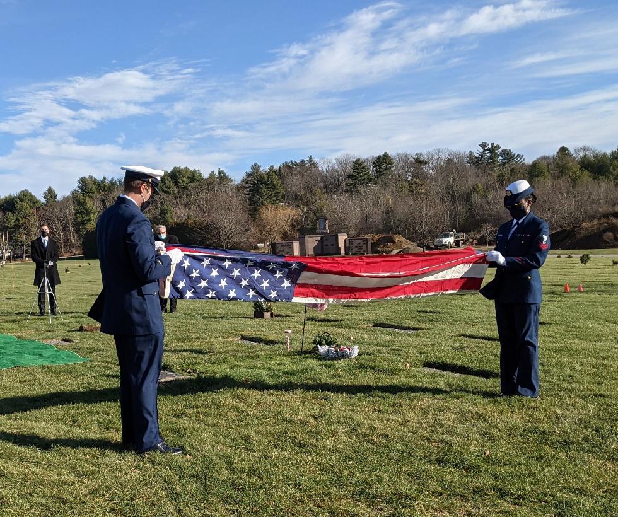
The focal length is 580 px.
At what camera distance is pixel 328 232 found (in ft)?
238

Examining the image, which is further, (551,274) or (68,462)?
(551,274)

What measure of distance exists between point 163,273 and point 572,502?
352 centimetres

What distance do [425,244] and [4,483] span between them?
212 ft

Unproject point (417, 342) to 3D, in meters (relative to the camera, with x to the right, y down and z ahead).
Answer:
(1.85, 1.42, 9.92)

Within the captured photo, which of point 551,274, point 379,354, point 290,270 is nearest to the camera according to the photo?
point 290,270

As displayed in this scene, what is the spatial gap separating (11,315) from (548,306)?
1358 cm

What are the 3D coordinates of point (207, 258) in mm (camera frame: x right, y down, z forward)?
(-1250, 4, 7160)

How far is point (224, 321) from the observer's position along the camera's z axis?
1295 cm

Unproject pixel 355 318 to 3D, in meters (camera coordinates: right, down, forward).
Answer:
(1.05, 1.34, 13.02)

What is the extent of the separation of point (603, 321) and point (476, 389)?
6435 mm

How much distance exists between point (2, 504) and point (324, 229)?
69.6 meters

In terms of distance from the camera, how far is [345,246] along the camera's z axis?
219 feet

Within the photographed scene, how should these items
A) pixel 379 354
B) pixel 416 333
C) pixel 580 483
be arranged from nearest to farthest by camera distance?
1. pixel 580 483
2. pixel 379 354
3. pixel 416 333

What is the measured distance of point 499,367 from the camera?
7.84 m

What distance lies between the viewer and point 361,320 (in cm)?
1268

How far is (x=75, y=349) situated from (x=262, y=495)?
22.4ft

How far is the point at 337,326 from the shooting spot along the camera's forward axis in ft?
39.4

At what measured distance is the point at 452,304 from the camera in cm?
1507

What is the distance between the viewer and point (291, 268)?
7559 millimetres

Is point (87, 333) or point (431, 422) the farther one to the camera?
point (87, 333)

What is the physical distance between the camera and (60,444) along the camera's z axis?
17.3ft

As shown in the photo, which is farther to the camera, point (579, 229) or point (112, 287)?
point (579, 229)
